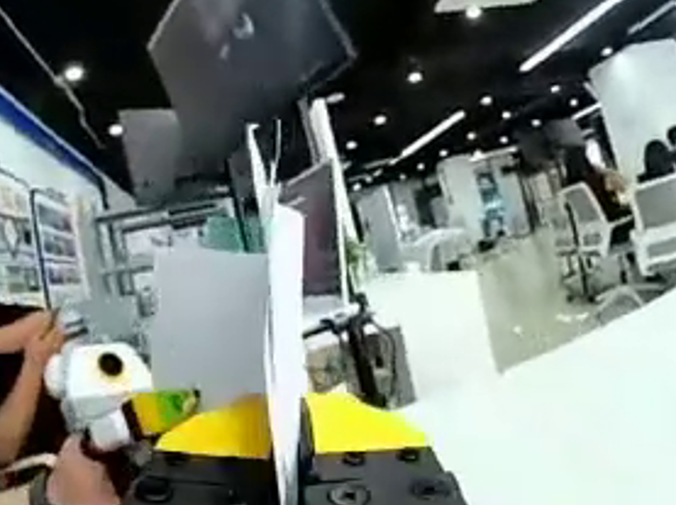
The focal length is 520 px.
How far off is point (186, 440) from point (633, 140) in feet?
20.574

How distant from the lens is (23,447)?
1.024 m

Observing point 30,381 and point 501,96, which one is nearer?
point 30,381

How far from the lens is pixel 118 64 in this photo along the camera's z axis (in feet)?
11.912

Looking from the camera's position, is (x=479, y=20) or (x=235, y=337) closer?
(x=235, y=337)

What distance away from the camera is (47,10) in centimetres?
267.2

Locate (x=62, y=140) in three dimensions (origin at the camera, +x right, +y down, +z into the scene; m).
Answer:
(-2.472, -0.945, 4.067)

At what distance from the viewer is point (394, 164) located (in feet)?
17.544

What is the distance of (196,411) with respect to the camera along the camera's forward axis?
0.294 m

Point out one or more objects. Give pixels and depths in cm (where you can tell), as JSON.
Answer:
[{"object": "papers", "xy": [281, 308]}, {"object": "dark monitor", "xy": [247, 28], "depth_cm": 82.0}]

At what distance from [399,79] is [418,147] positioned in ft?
2.428

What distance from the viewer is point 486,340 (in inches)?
85.88

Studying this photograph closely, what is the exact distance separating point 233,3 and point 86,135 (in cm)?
462.6

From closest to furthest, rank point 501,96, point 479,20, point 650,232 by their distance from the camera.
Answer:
point 650,232, point 479,20, point 501,96

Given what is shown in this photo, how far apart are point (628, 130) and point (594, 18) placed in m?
1.607

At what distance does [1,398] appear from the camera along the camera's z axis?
1.044m

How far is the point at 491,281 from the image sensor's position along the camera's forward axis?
5623 mm

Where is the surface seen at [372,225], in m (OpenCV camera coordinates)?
(0.275, -0.213, 4.144)
